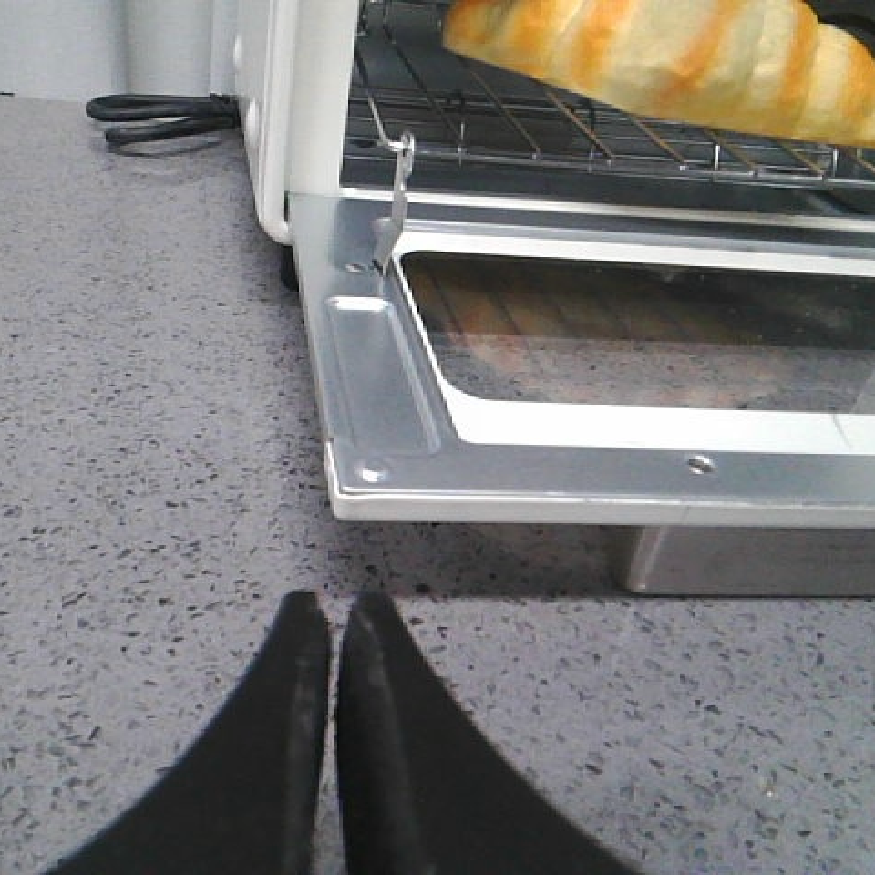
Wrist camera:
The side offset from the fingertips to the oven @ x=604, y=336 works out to 10cm to the right.
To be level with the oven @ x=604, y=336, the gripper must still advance 21cm.
